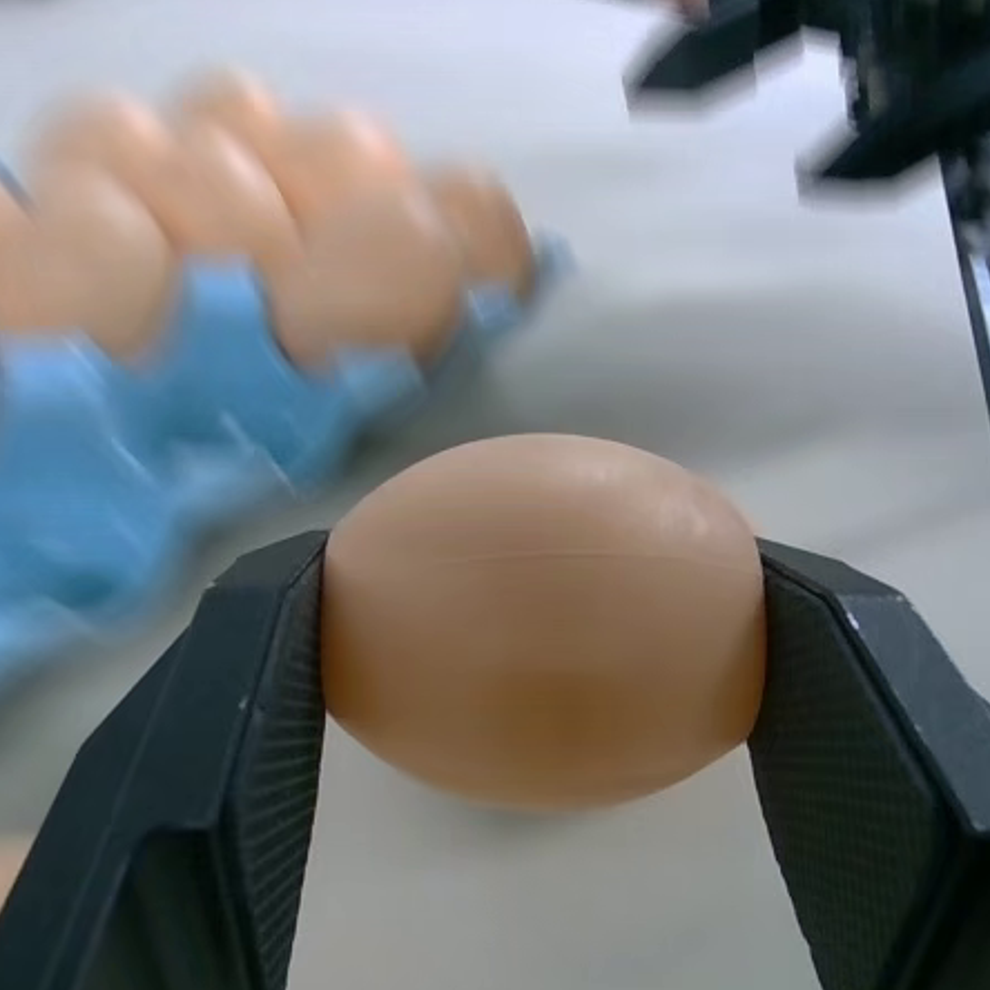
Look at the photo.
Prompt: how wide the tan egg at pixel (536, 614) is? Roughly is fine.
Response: The real width of the tan egg at pixel (536, 614) is roughly 4 cm.

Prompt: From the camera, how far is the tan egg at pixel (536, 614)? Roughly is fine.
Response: The tan egg at pixel (536, 614) appears at a camera distance of 8 cm.

